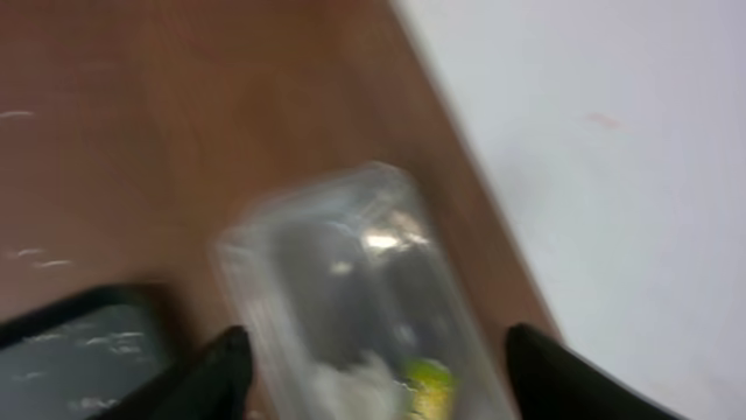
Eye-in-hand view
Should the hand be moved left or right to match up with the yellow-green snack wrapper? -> right
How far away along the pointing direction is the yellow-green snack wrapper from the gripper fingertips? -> 176 millimetres
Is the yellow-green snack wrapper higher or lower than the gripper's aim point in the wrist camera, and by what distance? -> down: 217 millimetres
